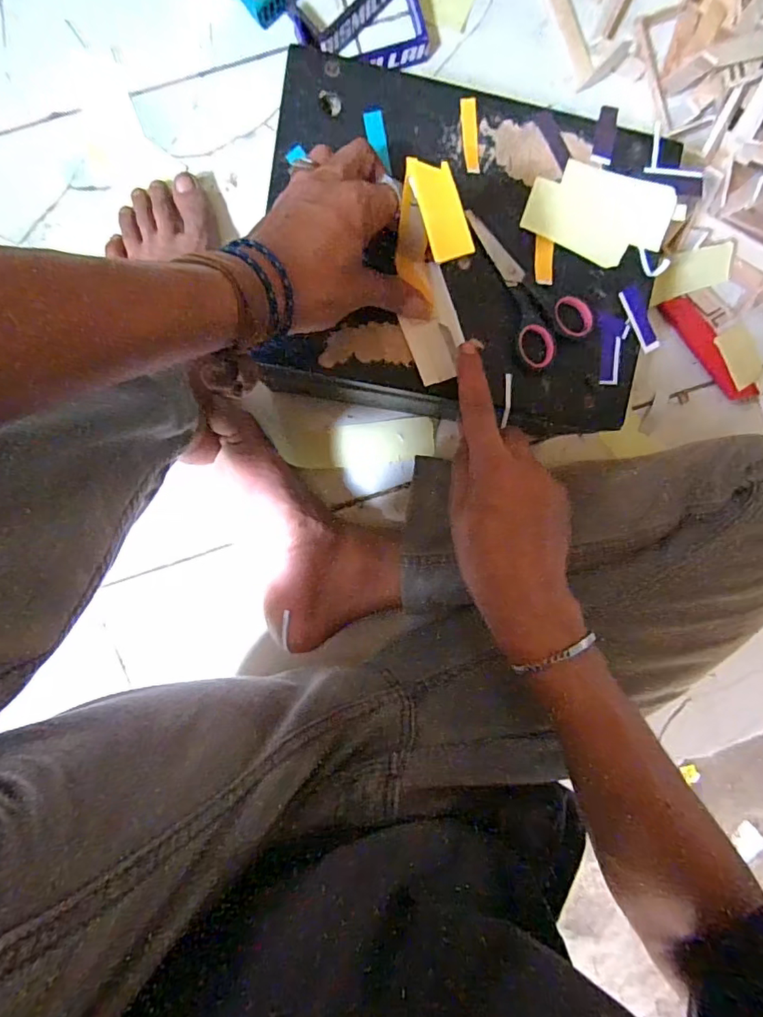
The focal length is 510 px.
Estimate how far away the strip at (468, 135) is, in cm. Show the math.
Opposite edges: (467, 97), (472, 173)
True size across the line of sight ≈ 5.1 cm
Apparent size = √((472 − 467)² + (173 − 97)²) = 76 px
Depth = focal length × true size / apparent size = 510 × 5.1 / 76 = 34.2 cm
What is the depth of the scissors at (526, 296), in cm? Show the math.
Opposite edges: (471, 211), (531, 370)
True size across the line of sight ≈ 11.8 cm
Apparent size = √((531 − 471)² + (370 − 211)²) = 170 px
Depth = focal length × true size / apparent size = 510 × 11.8 / 170 = 35.4 cm
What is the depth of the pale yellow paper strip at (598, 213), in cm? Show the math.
Opposite edges: (530, 191), (665, 236)
True size across the line of sight ≈ 9.9 cm
Apparent size = √((665 − 530)² + (236 − 191)²) = 142 px
Depth = focal length × true size / apparent size = 510 × 9.9 / 142 = 35.6 cm
